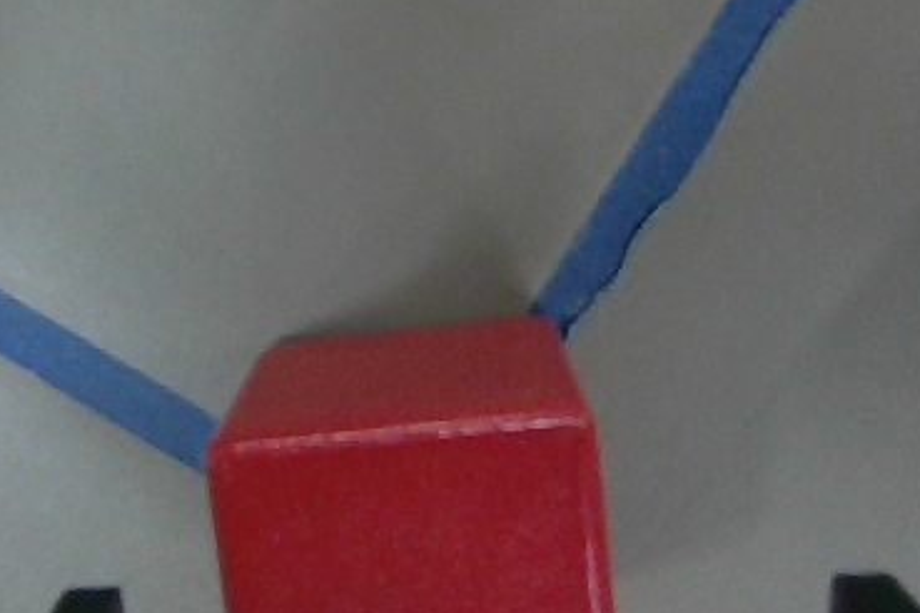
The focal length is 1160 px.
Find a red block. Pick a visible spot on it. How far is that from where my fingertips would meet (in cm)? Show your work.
Where the fingertips would meet: at (469, 606), depth ≈ 16.0 cm
Red block: at (410, 512), depth ≈ 14.3 cm
Forward = object depth - fingertip depth = 14.3 - 16.0 = -1.7 cm
Right of the fingertips ≈ -0.9 cm
Down from the fingertips ≈ -1.8 cm
Total distance = √(forward² + right² + down²) = √((-1.7)² + (-0.9)² + (-1.8)²) = 2.6 cm
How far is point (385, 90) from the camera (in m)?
0.187
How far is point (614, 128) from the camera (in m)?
0.186
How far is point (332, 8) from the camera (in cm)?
18.6
